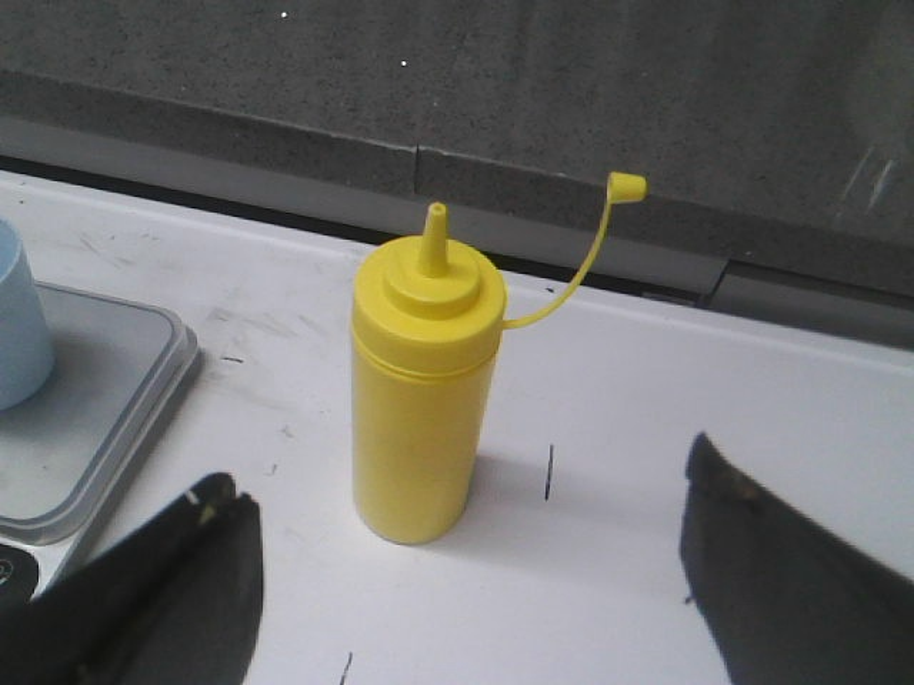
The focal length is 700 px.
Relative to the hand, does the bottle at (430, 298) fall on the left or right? The bottle at (430, 298)? left.
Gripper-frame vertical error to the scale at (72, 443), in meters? Go 0.11 m down.
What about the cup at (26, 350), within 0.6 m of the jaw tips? yes
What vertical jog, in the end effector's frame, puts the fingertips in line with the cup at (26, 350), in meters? It's 0.06 m down.
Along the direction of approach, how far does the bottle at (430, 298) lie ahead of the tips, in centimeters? Approximately 14 cm.
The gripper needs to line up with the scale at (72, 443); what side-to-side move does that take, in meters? Looks like 0.19 m to the left.
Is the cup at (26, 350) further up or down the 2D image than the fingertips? In the 2D image, the cup at (26, 350) appears further up.
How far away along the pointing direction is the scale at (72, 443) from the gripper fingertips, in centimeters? Around 21 cm to go.
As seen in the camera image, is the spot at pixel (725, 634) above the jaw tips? No.
